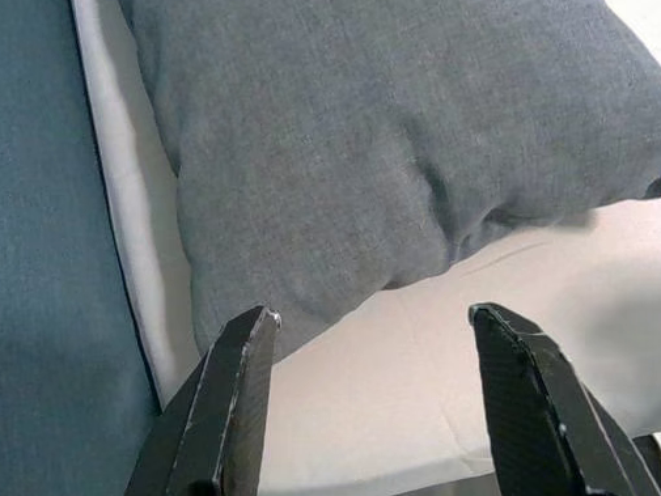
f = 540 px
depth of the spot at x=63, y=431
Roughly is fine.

Around 26 centimetres.

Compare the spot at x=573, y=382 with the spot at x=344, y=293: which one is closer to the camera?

The spot at x=573, y=382, by the look of it.

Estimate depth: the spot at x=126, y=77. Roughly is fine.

The depth is 40 centimetres.

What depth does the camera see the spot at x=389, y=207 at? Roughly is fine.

Close to 24 centimetres.

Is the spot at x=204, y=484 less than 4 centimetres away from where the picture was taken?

No.

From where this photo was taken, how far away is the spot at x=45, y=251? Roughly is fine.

Around 29 centimetres.

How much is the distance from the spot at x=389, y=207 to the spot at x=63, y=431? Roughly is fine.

Straight line: 19 centimetres.

